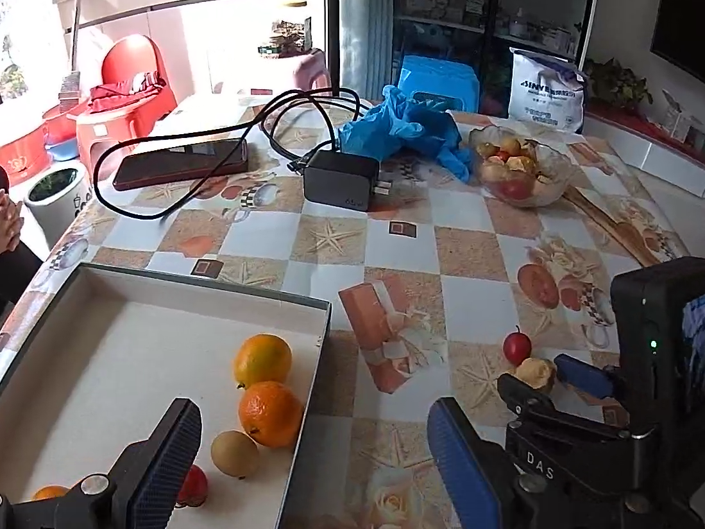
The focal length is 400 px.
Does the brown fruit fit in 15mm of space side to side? no
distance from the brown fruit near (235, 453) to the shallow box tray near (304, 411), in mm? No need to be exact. 43
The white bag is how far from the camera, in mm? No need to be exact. 1217
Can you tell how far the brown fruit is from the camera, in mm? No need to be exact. 194
